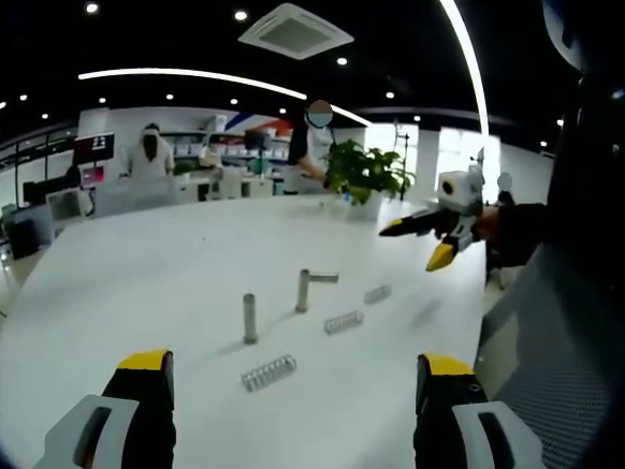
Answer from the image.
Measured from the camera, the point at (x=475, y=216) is 29.9 cm away.
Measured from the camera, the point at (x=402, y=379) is 18.1 cm away.
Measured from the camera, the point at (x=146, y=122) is 319.3 cm away.
